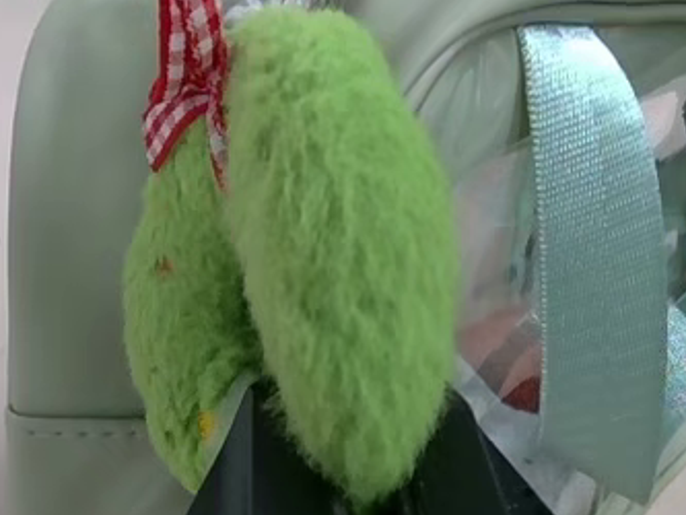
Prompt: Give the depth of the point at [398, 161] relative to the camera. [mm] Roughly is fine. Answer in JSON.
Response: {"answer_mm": 69}

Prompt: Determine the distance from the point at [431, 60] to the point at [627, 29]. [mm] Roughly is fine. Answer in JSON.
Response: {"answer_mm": 37}

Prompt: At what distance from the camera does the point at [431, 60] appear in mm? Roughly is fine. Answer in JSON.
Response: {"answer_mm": 115}

